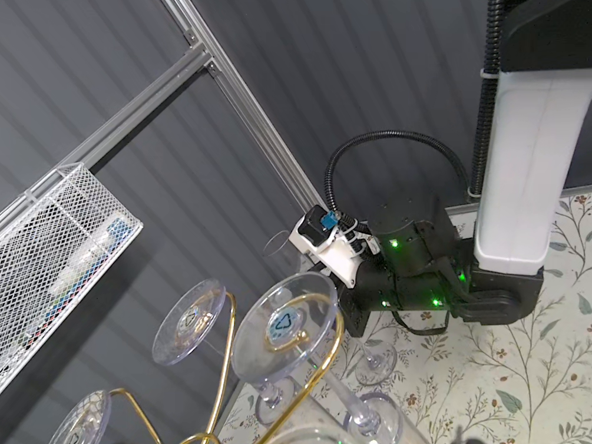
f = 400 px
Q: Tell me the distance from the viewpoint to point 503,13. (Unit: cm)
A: Approximately 27 centimetres.
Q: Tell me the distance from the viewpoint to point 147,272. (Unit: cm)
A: Approximately 67 centimetres.
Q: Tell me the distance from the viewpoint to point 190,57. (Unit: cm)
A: Approximately 76 centimetres.
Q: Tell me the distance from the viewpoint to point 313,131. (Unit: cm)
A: Approximately 84 centimetres.
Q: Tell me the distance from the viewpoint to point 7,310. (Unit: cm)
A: Approximately 44 centimetres.
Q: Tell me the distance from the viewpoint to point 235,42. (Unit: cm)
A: Approximately 78 centimetres.
